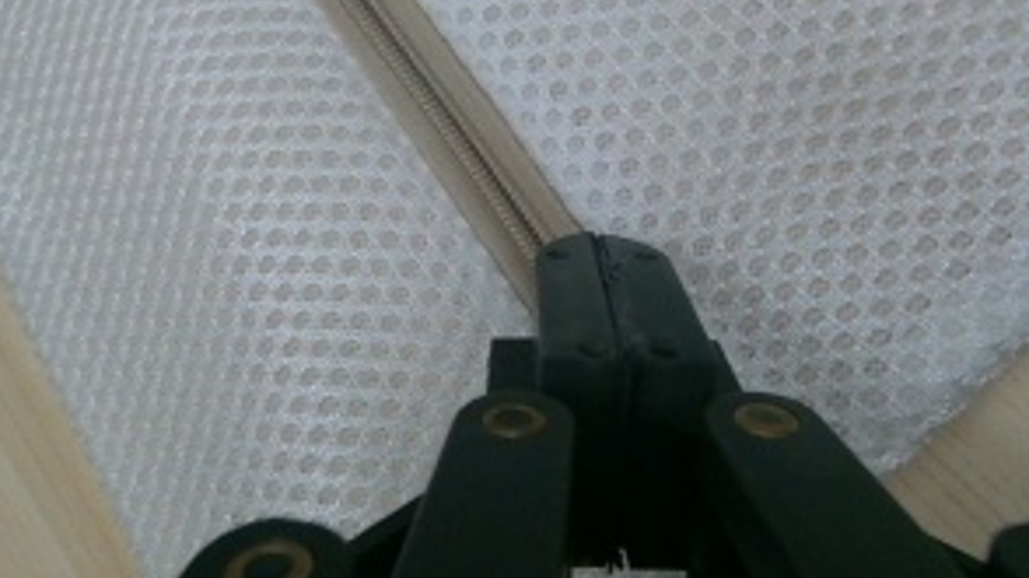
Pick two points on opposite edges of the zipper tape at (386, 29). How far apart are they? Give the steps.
True size ≈ 1.4 cm
Opposite edges: (367, 71), (433, 25)
Apparent size = √((433 − 367)² + (71 − 25)²) = 80 px
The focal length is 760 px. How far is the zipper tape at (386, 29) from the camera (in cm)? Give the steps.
Depth = focal length × true size ÷ apparent size = 760 × 1.4 ÷ 80 = 13.3 cm
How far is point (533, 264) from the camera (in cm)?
9.2
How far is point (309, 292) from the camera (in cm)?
12.5
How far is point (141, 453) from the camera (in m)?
0.132
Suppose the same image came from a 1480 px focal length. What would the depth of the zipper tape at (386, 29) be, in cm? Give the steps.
Depth = focal length × true size ÷ apparent size = 1480 × 1.4 ÷ 80 = 25.9 cm
